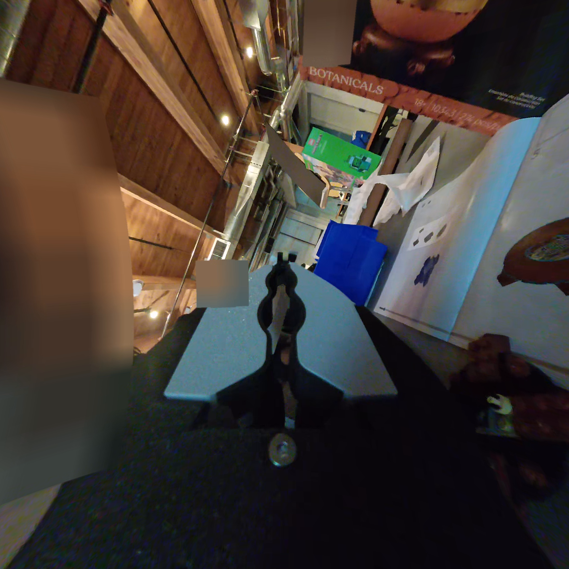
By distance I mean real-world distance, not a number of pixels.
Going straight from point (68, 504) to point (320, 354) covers 2.5 in.
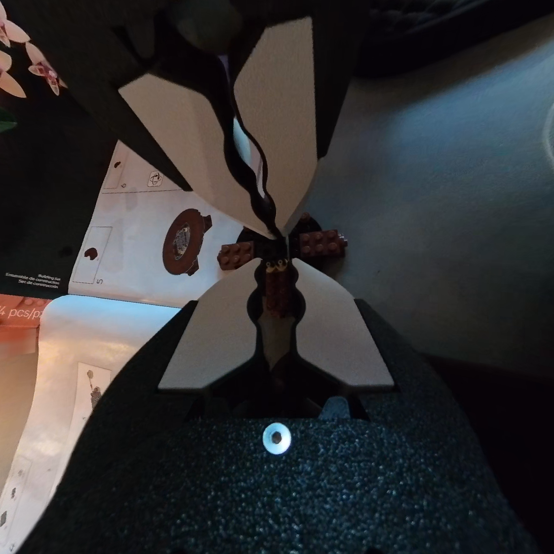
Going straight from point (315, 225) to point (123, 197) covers 7.4 in.
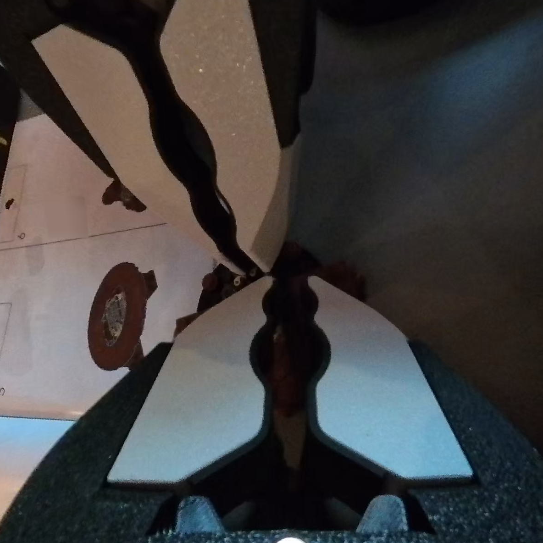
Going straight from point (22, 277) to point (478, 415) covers 9.9 in.
